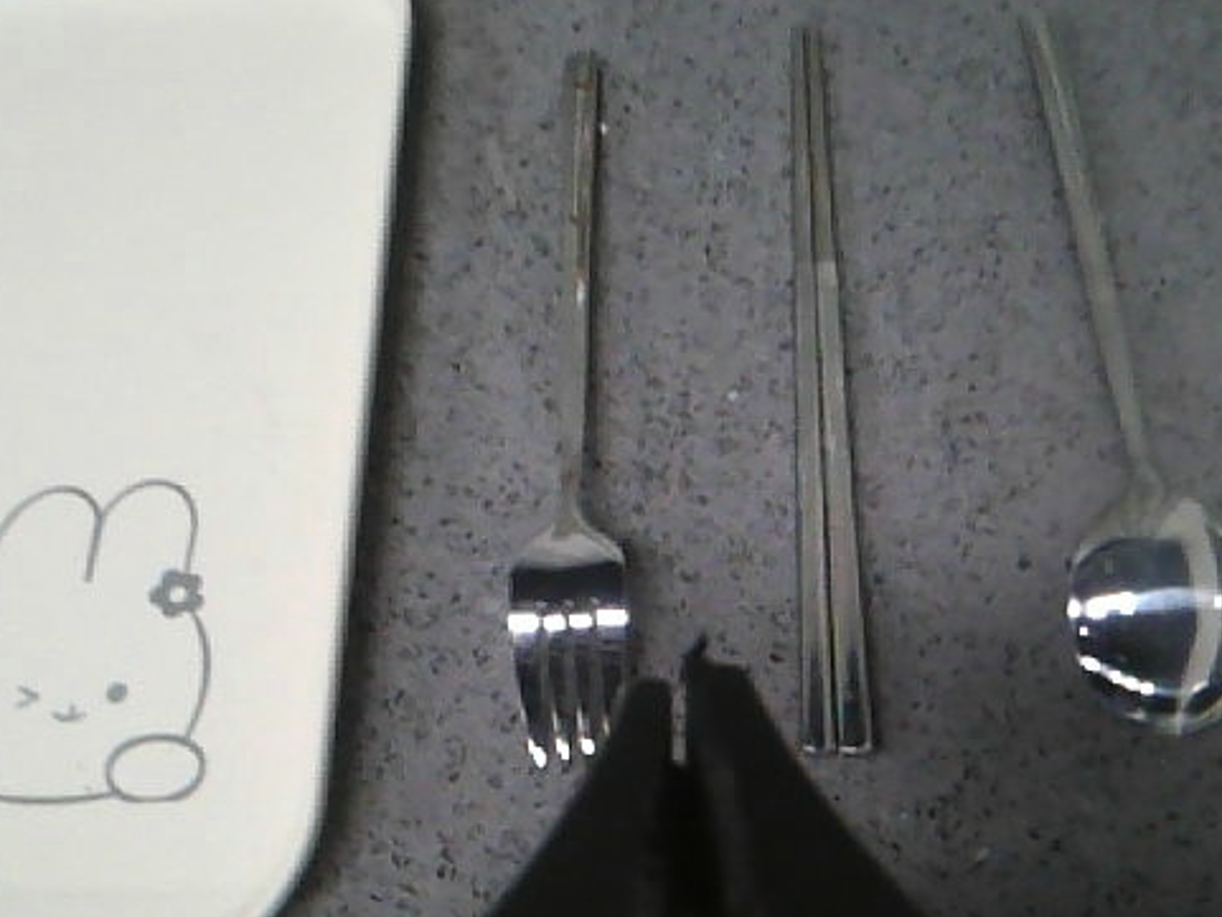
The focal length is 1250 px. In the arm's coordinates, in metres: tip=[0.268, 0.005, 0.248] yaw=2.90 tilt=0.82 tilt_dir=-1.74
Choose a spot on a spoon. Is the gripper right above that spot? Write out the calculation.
Spoon: pixel (1144, 560)
Spot straight below the gripper: (760, 912)
Error right in the picture ≈ 0.082 m
Error up in the picture ≈ 0.067 m
Picture right, in the arm's axes = (cos(yaw), sin(yaw)) = (cos(2.90), sin(2.90)) = (-0.971, 0.239)
Picture up, in the arm's axes = (-sin(yaw), cos(yaw)) = (-0.239, -0.971)
Move = error right × picture right + error up × picture up = 0.082 × (-0.971, 0.239) + 0.067 × (-0.239, -0.971) = (-0.096, -0.045) m
New position = tip + move = (0.268, 0.005) + (-0.096, -0.045) = (0.172, -0.040) m
Length of the move = √((-0.096)² + (-0.045)²) = 0.106 m
Lined up (within 0.02 m)? 0.106 ≥ 0.02, so no
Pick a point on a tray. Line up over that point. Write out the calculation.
Tray: pixel (118, 227)
Spot straight below the gripper: (760, 912)
Error right in the picture ≈ -0.154 m
Error up in the picture ≈ 0.165 m
Picture right, in the arm's axes = (cos(yaw), sin(yaw)) = (cos(2.90), sin(2.90)) = (-0.971, 0.239)
Picture up, in the arm's axes = (-sin(yaw), cos(yaw)) = (-0.239, -0.971)
Move = error right × picture right + error up × picture up = -0.154 × (-0.971, 0.239) + 0.165 × (-0.239, -0.971) = (0.110, -0.197) m
New position = tip + move = (0.268, 0.005) + (0.110, -0.197) = (0.378, -0.192) m
Length of the move = √(0.110² + (-0.197)²) = 0.226 m
Lined up before moving (within 0.02 m)? 0.226 ≥ 0.02, so no
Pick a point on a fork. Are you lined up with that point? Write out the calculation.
Fork: pixel (575, 506)
Spot straight below the gripper: (760, 912)
Error right in the picture ≈ -0.037 m
Error up in the picture ≈ 0.084 m
Picture right, in the arm's axes = (cos(yaw), sin(yaw)) = (cos(2.90), sin(2.90)) = (-0.971, 0.239)
Picture up, in the arm's axes = (-sin(yaw), cos(yaw)) = (-0.239, -0.971)
Move = error right × picture right + error up × picture up = -0.037 × (-0.971, 0.239) + 0.084 × (-0.239, -0.971) = (0.016, -0.090) m
New position = tip + move = (0.268, 0.005) + (0.016, -0.090) = (0.284, -0.085) m
Length of the move = √(0.016² + (-0.090)²) = 0.091 m
Lined up (within 0.02 m)? 0.091 ≥ 0.02, so no
